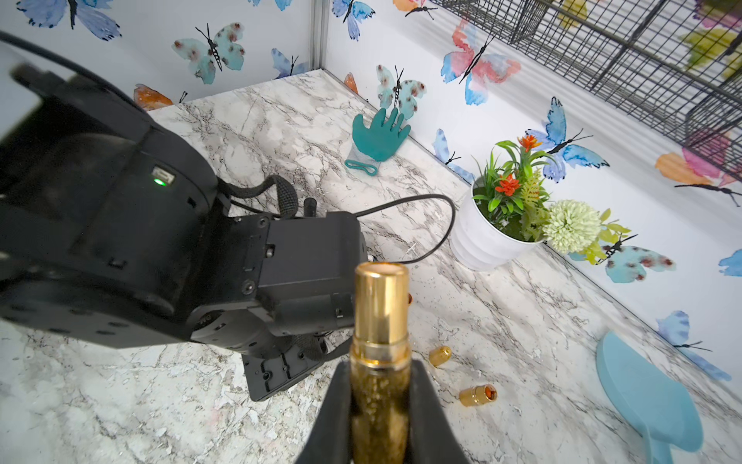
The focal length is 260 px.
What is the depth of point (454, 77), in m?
0.536
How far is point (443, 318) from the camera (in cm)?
39.0
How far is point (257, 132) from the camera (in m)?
0.517
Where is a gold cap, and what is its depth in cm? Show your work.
Position in the image: (382, 279)
Edge pixels: (355, 303), (408, 303)
Size in pixels = 408 - 355 = 53 px
True size: about 1.6 cm
Depth = focal length * true size / size in pixels = 260 * 1.6 / 53 = 7.8 cm
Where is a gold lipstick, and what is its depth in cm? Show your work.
Position in the image: (382, 382)
Edge pixels: (350, 363), (410, 363)
Size in pixels = 410 - 350 = 60 px
True size: about 1.8 cm
Depth = focal length * true size / size in pixels = 260 * 1.8 / 60 = 7.8 cm
